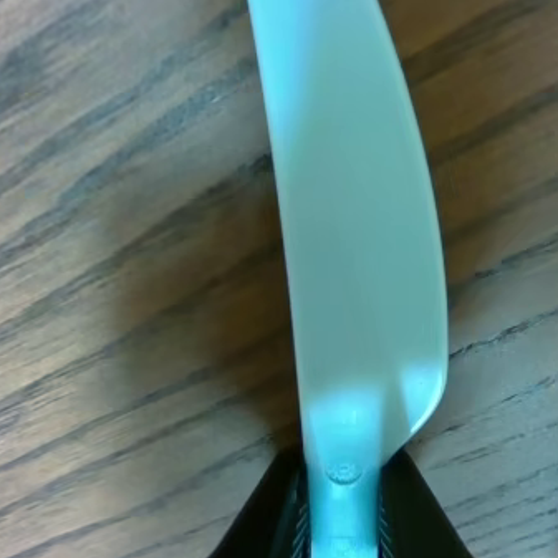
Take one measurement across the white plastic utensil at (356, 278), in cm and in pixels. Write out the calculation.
True span: about 2.1 cm
Opposite edges: (289, 286), (442, 269)
Span in the image = sqrt((442 - 289)^2 + (286 - 269)^2) = 154 px
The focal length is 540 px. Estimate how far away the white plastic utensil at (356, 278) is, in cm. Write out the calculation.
Depth = focal length * true span / span in the image = 540 * 2.1 / 154 = 7.4 cm
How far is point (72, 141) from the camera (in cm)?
7.2
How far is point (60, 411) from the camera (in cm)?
9.1
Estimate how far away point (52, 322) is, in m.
0.084
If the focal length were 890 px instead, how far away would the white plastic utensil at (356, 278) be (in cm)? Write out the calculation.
Depth = focal length * true span / span in the image = 890 * 2.1 / 154 = 12.1 cm
